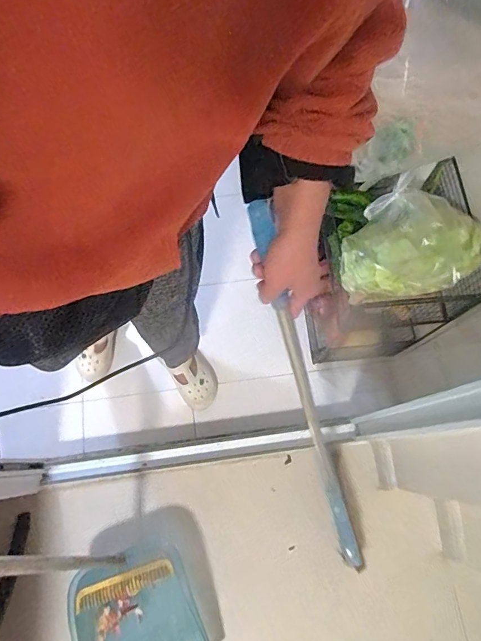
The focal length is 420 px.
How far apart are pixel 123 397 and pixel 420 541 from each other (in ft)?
2.75

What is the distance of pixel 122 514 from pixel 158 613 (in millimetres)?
227

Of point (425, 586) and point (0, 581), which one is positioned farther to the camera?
point (425, 586)

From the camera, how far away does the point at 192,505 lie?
1.03m

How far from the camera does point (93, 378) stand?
1.14 m

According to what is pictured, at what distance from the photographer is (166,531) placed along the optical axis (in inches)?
39.03

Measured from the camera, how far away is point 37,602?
3.211ft

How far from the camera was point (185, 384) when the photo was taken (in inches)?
44.26

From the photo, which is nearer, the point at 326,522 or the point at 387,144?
the point at 387,144

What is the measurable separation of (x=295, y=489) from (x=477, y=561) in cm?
41.0

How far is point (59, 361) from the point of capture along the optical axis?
0.73 m

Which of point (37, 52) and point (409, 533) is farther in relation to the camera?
point (409, 533)

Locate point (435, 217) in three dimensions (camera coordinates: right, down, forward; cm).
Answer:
(30.9, -16.3, 67.8)

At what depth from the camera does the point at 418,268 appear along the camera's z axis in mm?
680

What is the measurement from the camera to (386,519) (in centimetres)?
103.3

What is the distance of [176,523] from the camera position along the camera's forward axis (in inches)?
39.60

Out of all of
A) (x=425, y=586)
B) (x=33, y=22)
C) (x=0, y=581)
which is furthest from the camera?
(x=425, y=586)

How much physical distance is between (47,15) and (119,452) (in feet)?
3.41

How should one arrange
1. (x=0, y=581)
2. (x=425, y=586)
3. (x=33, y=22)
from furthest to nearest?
(x=425, y=586) → (x=0, y=581) → (x=33, y=22)

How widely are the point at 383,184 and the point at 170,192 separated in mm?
789

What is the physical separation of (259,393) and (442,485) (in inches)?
19.60

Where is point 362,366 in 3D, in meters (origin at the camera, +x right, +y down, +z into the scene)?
(0.328, 0.124, 1.143)

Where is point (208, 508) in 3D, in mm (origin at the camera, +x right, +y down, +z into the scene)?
(-80, 467, 1037)
